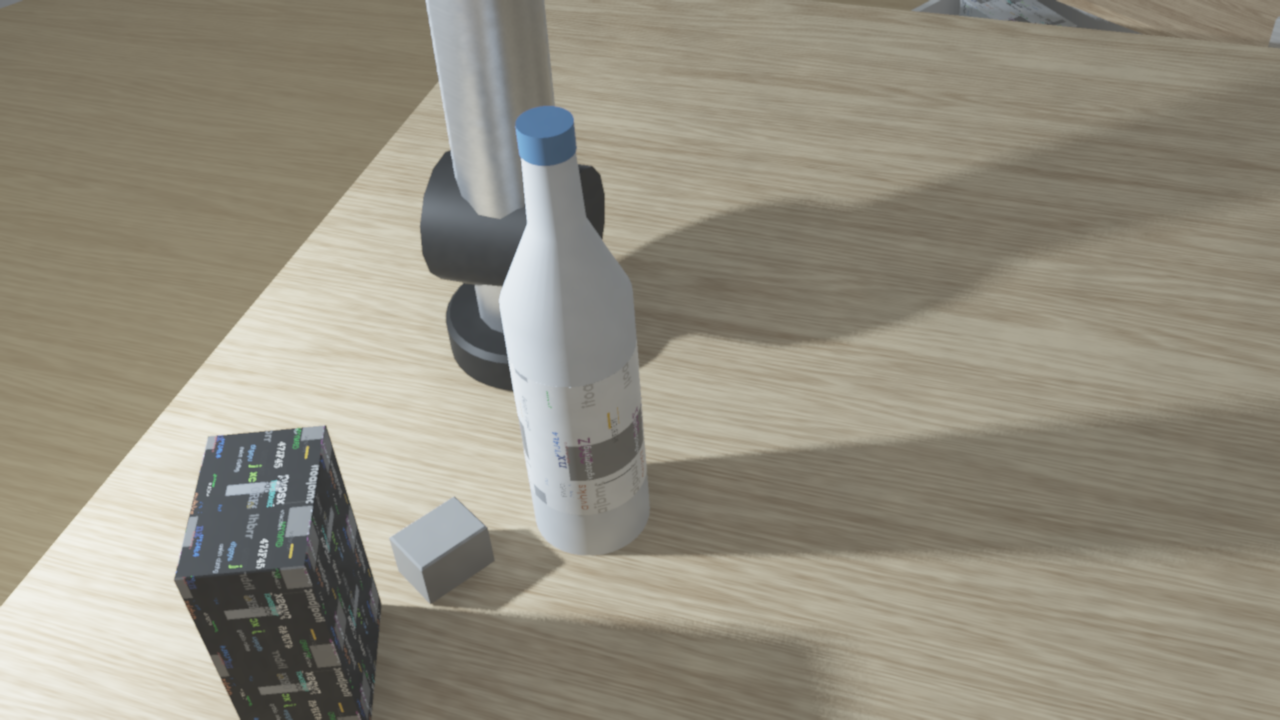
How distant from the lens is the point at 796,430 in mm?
914

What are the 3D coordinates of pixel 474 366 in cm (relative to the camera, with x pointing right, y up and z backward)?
(-12.1, -0.5, -95.4)

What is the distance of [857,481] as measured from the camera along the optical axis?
2.875 ft

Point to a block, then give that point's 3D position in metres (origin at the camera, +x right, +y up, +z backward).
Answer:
(442,549), at (-0.122, -0.117, -0.807)

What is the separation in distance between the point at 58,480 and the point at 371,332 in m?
1.038

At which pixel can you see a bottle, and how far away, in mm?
[573,355], 726 mm

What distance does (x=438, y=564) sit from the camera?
0.805 m

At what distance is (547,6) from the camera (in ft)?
4.587

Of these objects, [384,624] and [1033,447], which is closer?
[384,624]

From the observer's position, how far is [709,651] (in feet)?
2.570

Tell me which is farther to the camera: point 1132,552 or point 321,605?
point 1132,552

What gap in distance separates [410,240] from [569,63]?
30.7 cm

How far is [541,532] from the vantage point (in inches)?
33.71

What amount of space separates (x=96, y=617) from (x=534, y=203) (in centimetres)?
40.4

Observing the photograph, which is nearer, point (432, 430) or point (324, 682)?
point (324, 682)

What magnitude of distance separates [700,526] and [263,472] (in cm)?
29.3

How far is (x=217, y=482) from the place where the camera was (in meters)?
0.687

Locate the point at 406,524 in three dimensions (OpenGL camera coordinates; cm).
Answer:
(-15.5, -10.9, -87.1)

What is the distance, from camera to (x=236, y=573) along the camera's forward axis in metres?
0.642
